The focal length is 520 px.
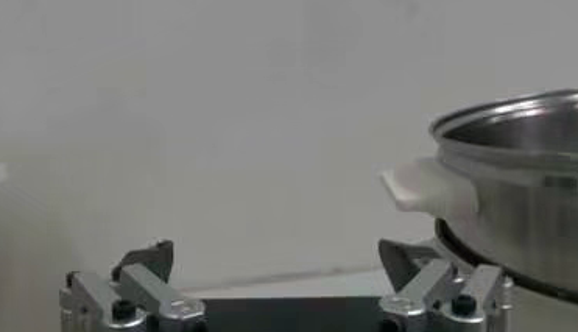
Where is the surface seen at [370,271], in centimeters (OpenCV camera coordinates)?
(10.3, 13.5, 68.4)

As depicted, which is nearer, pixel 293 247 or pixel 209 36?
pixel 209 36

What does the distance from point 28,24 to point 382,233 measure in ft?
1.768

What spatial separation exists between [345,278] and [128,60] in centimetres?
39.7

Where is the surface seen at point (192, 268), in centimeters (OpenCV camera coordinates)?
(-13.2, 13.9, 69.9)

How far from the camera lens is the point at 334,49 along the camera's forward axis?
0.647 m

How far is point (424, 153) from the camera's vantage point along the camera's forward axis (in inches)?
26.35

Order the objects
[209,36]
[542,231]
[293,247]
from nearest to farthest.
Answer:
[542,231] → [209,36] → [293,247]

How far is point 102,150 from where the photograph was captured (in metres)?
0.669

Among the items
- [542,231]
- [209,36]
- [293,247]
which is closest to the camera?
[542,231]

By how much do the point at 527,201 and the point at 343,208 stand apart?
1.376ft

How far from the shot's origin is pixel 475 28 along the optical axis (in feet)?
2.106

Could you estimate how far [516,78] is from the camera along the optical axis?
0.653m

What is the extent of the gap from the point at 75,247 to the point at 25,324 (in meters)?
0.141

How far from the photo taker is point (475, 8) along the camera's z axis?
0.638 meters

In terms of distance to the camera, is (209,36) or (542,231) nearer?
(542,231)

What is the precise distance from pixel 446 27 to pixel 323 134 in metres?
0.201

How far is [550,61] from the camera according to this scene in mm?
648

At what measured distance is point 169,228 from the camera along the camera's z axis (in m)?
0.689

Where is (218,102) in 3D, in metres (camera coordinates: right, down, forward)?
(-0.091, -0.083, 0.658)

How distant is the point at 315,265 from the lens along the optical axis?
0.698 m

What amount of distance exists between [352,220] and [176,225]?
0.234 metres
